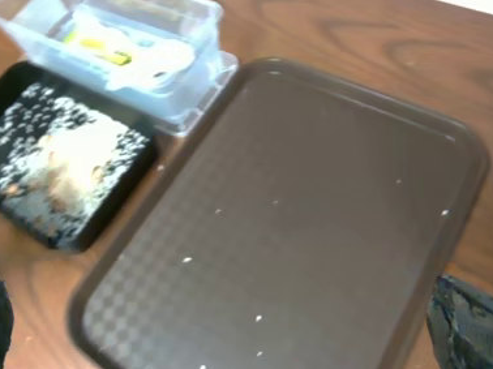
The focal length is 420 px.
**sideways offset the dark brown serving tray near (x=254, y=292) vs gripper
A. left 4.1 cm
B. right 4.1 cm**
B.

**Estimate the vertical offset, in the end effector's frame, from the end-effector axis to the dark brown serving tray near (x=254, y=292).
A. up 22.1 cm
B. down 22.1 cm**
B.

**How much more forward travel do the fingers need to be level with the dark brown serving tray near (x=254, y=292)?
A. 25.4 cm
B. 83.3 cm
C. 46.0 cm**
A.

